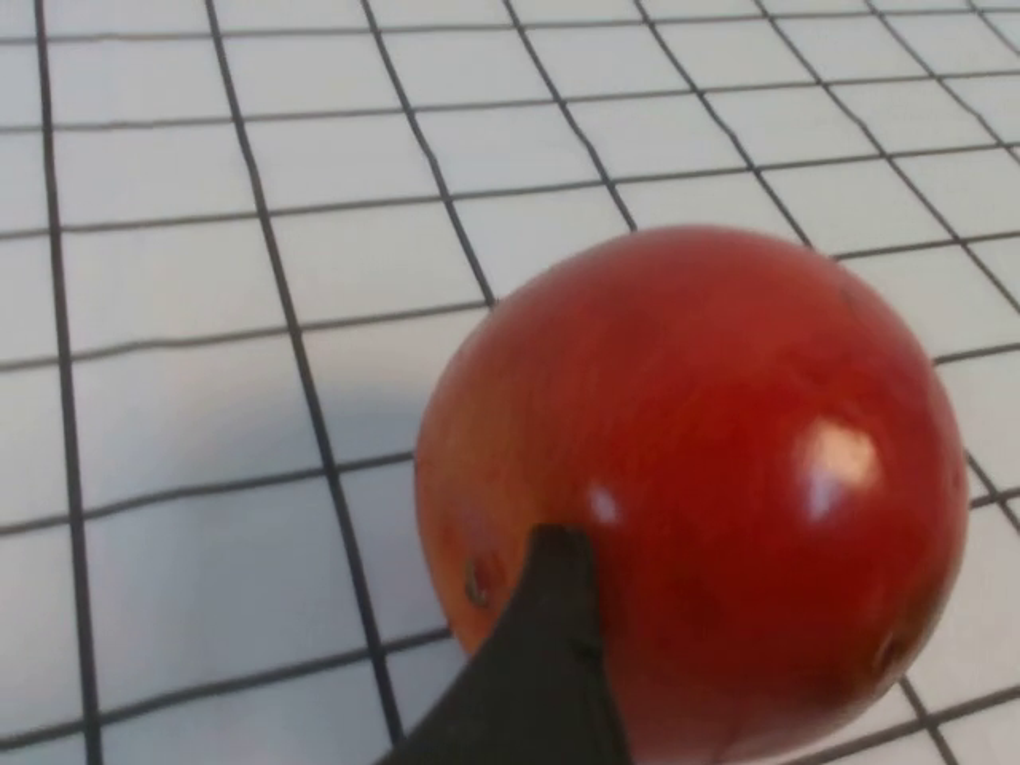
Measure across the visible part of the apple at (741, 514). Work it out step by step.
True span ≈ 6.9 cm
Edges: (469, 337), (926, 635)
Span in pixels = √((926 − 469)² + (635 − 337)²) = 546 px
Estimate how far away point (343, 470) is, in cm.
20.5
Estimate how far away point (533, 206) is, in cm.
26.7
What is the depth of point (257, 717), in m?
0.170
